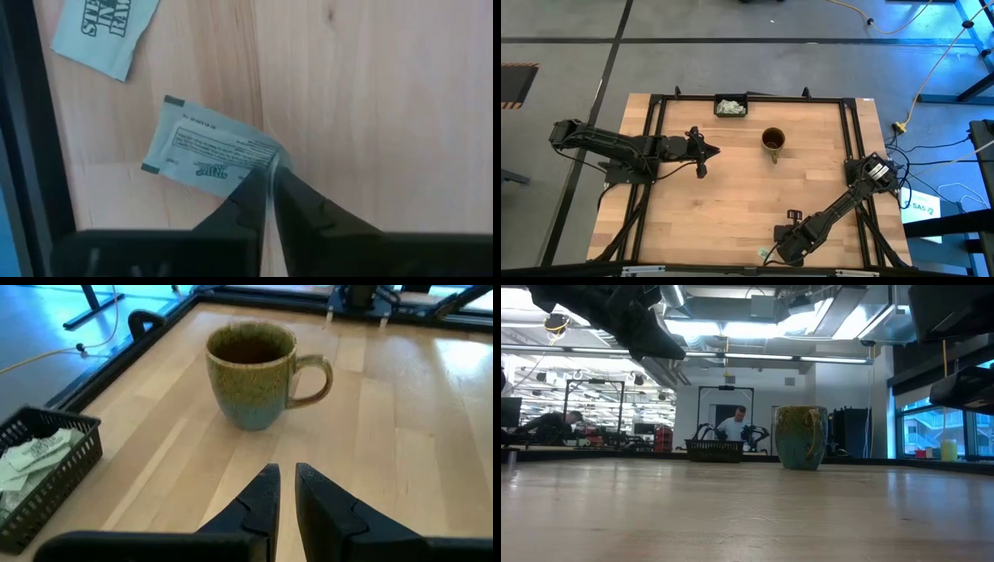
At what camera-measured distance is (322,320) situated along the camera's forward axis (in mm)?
586

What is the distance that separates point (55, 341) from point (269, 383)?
2.71 meters

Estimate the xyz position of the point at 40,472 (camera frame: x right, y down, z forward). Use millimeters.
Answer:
(-204, 49, 281)

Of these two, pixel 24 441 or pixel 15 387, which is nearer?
pixel 24 441

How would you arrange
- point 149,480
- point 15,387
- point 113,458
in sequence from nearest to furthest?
point 149,480
point 113,458
point 15,387

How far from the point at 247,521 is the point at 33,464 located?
0.992 feet

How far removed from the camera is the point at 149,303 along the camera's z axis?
283.3cm

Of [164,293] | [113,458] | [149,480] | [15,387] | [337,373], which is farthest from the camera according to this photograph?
[164,293]

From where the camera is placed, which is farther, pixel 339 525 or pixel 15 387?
pixel 15 387

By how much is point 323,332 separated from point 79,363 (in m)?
2.12

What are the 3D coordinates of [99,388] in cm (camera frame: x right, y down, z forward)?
(-22.7, -5.5, 44.1)

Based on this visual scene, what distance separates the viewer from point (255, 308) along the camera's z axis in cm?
64.3

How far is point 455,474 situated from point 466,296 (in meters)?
0.37

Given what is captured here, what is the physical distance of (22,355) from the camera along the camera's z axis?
88.04 inches

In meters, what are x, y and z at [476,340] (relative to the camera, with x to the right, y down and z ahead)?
(0.423, -0.154, 0.510)

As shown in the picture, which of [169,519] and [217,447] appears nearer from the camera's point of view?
[169,519]

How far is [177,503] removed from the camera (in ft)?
0.99

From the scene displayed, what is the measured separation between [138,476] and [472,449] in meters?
0.40

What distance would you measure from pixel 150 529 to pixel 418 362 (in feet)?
1.57

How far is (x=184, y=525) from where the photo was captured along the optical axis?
0.28 meters

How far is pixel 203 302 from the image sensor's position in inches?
26.56

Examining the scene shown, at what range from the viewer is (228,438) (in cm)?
36.3

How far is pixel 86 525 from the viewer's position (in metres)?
0.29
